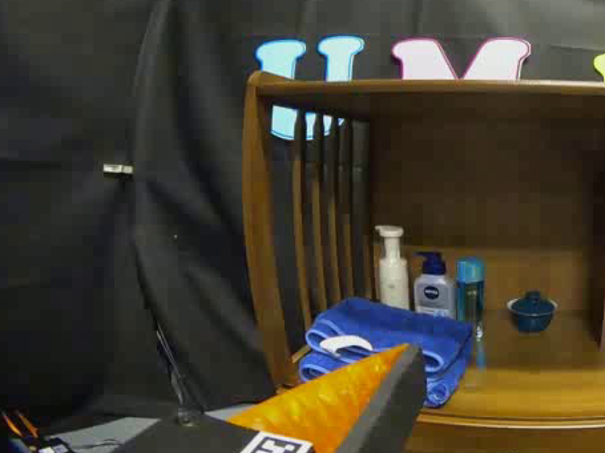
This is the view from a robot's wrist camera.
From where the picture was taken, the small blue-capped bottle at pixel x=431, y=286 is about 60.5 centimetres away.
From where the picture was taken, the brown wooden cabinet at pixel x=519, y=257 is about 62.7 centimetres away.
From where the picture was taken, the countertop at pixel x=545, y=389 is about 40.4 centimetres away.
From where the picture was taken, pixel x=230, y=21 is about 117.7 centimetres away.
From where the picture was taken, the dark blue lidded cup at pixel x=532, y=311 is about 54.1 centimetres away.
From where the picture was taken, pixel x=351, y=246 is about 68.5 centimetres away.
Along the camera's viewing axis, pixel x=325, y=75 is 106.3 centimetres out.
